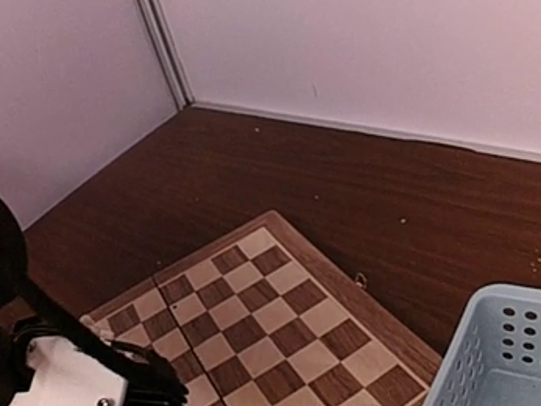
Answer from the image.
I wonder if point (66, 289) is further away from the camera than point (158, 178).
no
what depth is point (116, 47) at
~842 mm
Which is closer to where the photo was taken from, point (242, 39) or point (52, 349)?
point (52, 349)
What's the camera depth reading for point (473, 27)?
~507 mm
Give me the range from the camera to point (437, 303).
~420 mm
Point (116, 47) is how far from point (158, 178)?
~270 mm
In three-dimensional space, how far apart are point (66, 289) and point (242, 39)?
~431 mm
